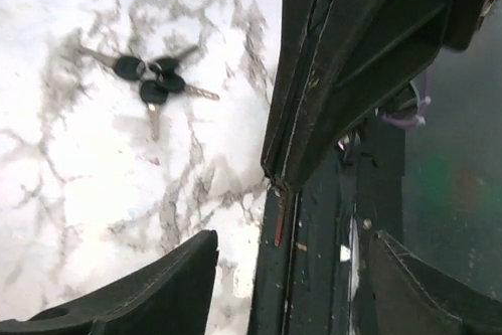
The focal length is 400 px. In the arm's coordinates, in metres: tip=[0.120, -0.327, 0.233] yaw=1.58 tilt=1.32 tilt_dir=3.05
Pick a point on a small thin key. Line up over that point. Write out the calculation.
Small thin key: at (167, 64)
Going straight down, the gripper lands at: (208, 312)
Gap right in the image ≈ -0.068 m
Gap up in the image ≈ 0.231 m
Image right, in the arm's axes = (cos(yaw), sin(yaw)) = (cos(1.58), sin(1.58)) = (-0.009, 1.000)
Image up, in the arm's axes = (-sin(yaw), cos(yaw)) = (-1.000, -0.009)
Move = gap right * image right + gap up * image up = -0.068 * (-0.009, 1.000) + 0.231 * (-1.000, -0.009) = (-0.230, -0.070) m
Goal = tip + move = (0.120, -0.327) + (-0.230, -0.070) = (-0.110, -0.397) m
Distance to move = sqrt((-0.230)^2 + (-0.070)^2) = 0.240 m
Lined up already (within 0.02 m)? 0.240 >= 0.02, so no
